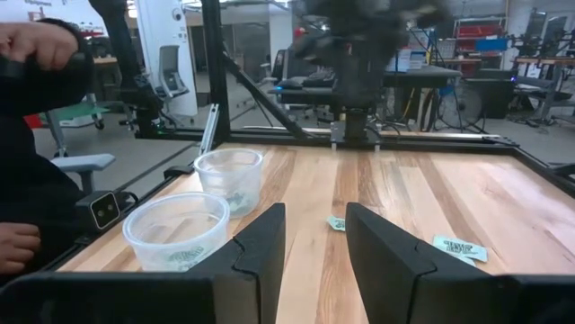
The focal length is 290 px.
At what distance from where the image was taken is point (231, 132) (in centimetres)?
84.1

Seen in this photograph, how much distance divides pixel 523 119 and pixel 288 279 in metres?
4.828

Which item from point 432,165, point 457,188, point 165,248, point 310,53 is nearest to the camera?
point 165,248

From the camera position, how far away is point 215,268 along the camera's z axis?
0.198ft

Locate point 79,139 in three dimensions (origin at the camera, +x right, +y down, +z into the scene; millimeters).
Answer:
(-2629, -305, 3642)

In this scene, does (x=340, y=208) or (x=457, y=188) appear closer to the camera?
(x=340, y=208)

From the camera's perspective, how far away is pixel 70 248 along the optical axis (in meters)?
0.388

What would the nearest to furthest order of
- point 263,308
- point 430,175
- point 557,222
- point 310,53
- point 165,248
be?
point 263,308, point 165,248, point 310,53, point 557,222, point 430,175

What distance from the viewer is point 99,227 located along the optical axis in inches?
16.14

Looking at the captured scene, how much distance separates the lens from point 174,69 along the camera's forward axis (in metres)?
3.709

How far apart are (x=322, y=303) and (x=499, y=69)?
4517mm

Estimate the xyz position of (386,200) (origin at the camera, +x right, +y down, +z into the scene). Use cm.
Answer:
(16.9, 6.3, 49.9)

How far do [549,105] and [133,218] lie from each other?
4934 mm

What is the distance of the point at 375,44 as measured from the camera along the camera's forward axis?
338 mm

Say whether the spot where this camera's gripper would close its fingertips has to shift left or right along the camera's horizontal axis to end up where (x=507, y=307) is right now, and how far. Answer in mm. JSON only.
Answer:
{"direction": "right", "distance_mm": 17}

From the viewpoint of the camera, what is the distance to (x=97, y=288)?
0.114ft

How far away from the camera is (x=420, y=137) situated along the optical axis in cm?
77.9

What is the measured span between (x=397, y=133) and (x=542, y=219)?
409 millimetres

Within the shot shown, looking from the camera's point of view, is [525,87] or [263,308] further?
[525,87]

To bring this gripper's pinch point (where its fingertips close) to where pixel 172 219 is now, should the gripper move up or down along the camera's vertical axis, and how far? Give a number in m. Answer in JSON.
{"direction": "down", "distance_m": 0.048}

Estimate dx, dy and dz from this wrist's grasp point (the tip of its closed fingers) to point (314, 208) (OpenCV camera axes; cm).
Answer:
(3.4, 5.5, 37.0)

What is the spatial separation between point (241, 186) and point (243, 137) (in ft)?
1.327

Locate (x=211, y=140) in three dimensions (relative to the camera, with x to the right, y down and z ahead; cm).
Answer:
(-19.6, -5.8, 75.0)

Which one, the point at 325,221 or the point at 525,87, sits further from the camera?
the point at 525,87

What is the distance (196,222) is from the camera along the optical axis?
354 mm

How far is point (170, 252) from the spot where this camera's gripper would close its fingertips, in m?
0.203

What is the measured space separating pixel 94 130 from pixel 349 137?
14.220 feet
